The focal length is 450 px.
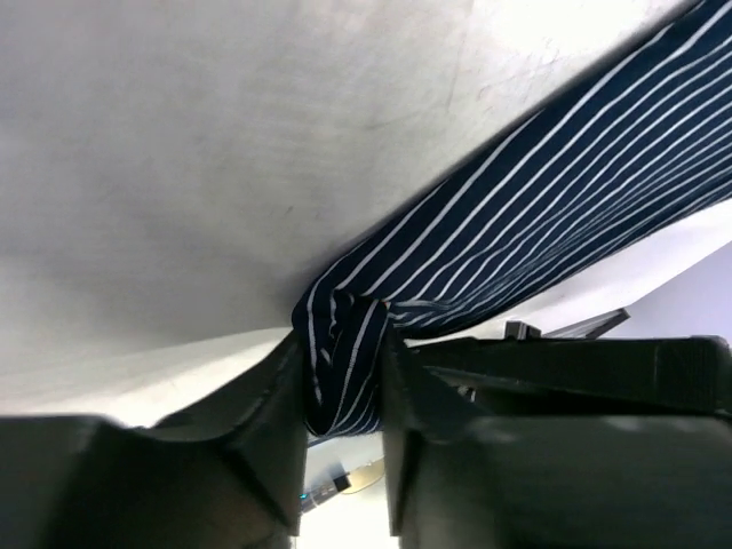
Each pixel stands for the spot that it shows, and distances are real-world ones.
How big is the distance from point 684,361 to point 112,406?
0.18m

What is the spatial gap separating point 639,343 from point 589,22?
108mm

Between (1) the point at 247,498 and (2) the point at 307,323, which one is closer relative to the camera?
(1) the point at 247,498

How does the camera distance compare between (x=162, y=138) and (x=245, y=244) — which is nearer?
(x=162, y=138)

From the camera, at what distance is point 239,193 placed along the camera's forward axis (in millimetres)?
87

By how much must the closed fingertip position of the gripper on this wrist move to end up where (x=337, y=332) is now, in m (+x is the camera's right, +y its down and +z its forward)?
(-0.003, -0.001, -0.014)

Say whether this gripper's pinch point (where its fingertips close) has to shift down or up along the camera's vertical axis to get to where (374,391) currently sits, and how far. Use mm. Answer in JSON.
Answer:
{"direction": "down", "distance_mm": 19}

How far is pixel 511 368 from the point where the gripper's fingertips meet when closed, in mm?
64

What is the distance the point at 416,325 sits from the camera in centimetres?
18.4

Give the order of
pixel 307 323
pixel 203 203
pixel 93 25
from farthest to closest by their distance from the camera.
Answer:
1. pixel 307 323
2. pixel 203 203
3. pixel 93 25

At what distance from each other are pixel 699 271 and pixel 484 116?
0.70m

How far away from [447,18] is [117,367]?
115mm

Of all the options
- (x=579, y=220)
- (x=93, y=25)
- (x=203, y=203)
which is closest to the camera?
(x=93, y=25)

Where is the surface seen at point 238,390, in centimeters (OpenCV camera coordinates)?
(-2.5, 2.2, 9.0)

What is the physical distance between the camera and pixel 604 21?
93mm

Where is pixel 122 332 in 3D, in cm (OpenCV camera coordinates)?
(-5.8, 1.3, 10.8)

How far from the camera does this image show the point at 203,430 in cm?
6.4

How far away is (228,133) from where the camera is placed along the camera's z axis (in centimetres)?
7.3

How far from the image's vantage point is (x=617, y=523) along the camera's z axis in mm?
29

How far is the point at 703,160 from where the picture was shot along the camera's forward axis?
0.528 ft

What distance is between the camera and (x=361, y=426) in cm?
14.9

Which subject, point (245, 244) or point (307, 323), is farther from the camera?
point (307, 323)

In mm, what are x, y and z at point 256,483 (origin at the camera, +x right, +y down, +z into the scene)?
(-17, 32, 70)

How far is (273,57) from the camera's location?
66 millimetres

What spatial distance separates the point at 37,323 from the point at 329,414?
0.250ft

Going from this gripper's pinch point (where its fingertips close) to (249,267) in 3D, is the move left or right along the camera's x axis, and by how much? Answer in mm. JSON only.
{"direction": "left", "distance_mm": 23}

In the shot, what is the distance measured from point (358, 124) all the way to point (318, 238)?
36 mm
